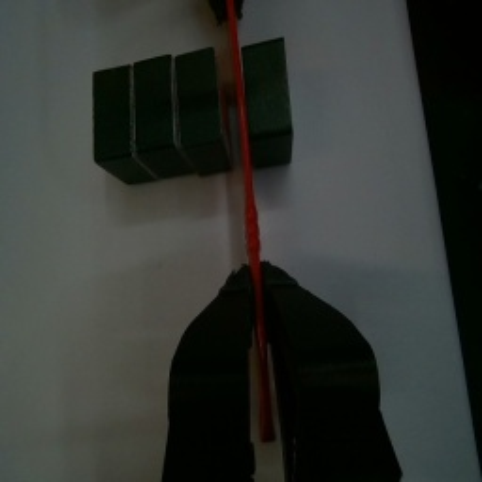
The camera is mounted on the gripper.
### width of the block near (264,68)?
About 1.8 centimetres across.

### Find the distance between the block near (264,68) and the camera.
Roughly 13.3 centimetres.

